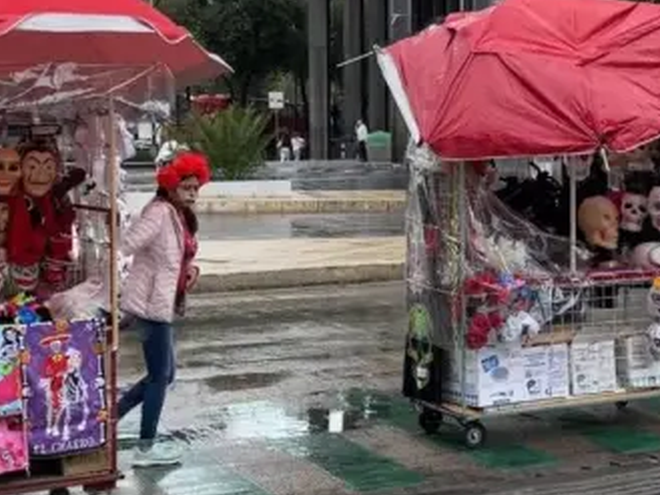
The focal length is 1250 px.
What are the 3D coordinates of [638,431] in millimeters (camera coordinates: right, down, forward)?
(1970, 1178, 7921)

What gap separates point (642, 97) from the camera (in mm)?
6797

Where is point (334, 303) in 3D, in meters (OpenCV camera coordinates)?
(0.05, 0.62, 13.81)

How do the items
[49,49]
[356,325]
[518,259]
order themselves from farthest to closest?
[356,325] → [518,259] → [49,49]

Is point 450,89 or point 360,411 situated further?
point 360,411

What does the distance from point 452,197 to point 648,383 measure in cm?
185

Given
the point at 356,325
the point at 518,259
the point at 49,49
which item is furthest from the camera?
the point at 356,325

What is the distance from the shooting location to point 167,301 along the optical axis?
274 inches

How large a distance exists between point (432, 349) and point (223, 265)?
8593 mm

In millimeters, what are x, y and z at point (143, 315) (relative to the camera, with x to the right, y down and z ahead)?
(-1021, 371, 6947)

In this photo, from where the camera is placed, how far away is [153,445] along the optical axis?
7.45 metres

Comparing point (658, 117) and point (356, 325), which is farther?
point (356, 325)

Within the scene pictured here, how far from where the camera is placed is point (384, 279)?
1569 cm

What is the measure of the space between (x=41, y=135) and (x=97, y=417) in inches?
59.9

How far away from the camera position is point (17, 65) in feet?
20.6

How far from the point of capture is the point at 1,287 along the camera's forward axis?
641cm

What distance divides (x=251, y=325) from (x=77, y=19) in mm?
7040

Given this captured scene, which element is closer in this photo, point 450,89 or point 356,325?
point 450,89

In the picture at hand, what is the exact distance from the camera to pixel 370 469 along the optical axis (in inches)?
281

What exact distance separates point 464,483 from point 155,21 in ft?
9.85

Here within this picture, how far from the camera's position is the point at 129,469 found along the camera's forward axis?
7.16 meters

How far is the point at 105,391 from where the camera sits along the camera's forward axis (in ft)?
20.6

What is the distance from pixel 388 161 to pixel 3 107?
37783mm
